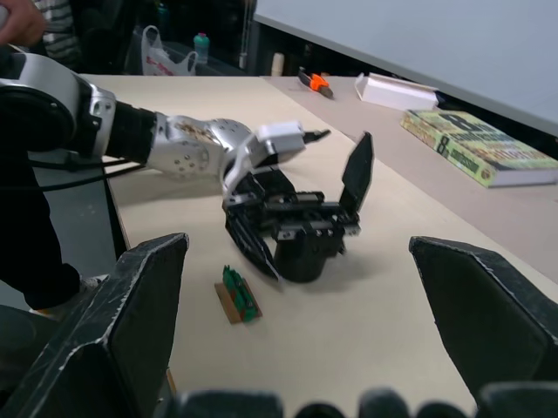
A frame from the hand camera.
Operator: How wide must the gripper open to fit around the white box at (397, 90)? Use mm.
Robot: 71mm
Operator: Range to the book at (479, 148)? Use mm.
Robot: 575mm
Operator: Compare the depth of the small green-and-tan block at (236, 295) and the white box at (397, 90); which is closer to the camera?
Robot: the small green-and-tan block
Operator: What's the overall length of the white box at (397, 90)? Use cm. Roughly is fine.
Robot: 19cm
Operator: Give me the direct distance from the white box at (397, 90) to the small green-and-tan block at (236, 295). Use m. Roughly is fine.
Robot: 0.68m
